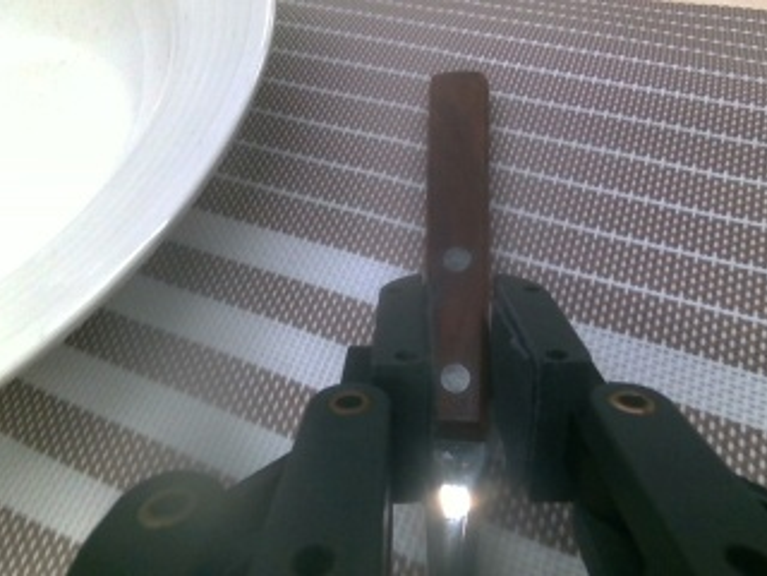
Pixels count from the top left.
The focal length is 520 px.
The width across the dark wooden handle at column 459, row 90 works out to 11mm.
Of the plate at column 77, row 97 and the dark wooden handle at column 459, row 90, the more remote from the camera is the plate.
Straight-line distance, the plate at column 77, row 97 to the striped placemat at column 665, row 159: 167mm.
